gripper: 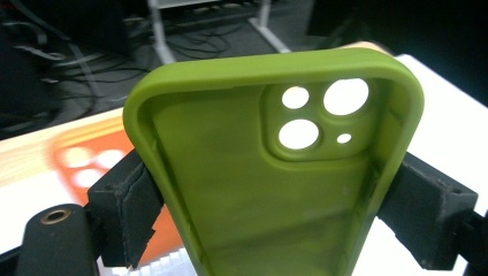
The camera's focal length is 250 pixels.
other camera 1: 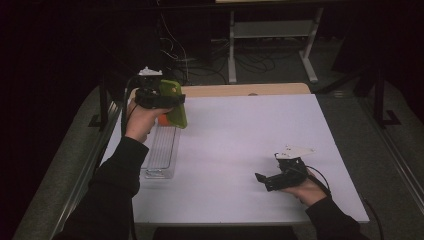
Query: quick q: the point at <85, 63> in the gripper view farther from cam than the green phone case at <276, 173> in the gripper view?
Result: Yes.
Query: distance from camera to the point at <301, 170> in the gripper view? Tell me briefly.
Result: 8.3 cm from the camera.
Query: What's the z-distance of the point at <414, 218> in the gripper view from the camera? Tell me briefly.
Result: 7.3 cm, roughly.
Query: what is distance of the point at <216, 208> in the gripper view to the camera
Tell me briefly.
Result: It's 9.3 cm away.
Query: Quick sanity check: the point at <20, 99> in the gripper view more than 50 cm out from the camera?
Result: Yes.
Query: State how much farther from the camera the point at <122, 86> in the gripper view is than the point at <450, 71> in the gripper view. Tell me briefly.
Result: Roughly 53.0 cm.
